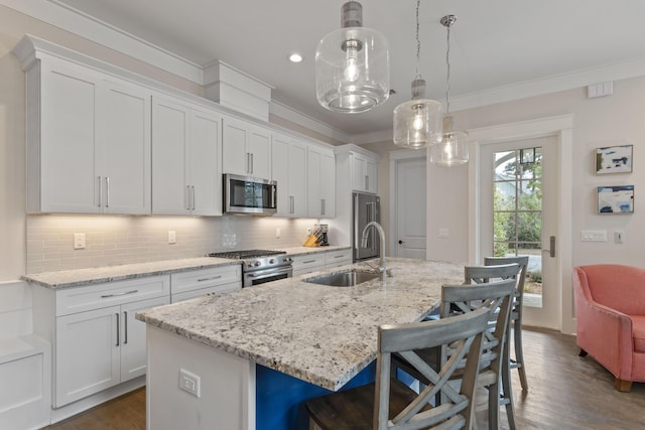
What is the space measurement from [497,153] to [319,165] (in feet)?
7.96

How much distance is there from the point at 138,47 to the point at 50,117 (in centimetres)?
113

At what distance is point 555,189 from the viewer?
151 inches

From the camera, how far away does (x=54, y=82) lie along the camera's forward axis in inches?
88.5

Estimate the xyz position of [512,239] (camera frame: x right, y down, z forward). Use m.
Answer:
(2.40, 0.31, 4.08)

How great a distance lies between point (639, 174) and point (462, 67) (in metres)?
2.15

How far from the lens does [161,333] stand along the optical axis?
134 cm

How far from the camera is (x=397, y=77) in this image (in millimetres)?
3758

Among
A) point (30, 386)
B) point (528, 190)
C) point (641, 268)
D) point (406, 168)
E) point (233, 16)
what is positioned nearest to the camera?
point (30, 386)

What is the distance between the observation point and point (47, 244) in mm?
2422

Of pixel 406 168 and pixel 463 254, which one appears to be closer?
pixel 463 254

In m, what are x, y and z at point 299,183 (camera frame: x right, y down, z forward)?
(-0.32, -0.44, 4.52)

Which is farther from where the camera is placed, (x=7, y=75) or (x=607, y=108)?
(x=607, y=108)

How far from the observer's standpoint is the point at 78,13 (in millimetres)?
2543

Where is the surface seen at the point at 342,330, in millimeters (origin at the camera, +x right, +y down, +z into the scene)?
(73, 433, 1208)

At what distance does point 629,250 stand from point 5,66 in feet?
18.8

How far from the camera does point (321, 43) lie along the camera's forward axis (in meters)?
1.68

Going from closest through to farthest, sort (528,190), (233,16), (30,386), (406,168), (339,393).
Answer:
(339,393) < (30,386) < (233,16) < (528,190) < (406,168)

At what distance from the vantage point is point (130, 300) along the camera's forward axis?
2400mm

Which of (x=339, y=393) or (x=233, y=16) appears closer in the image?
(x=339, y=393)

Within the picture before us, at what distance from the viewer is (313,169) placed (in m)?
4.79

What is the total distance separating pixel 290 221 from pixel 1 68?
333 cm

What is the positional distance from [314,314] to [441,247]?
360 cm
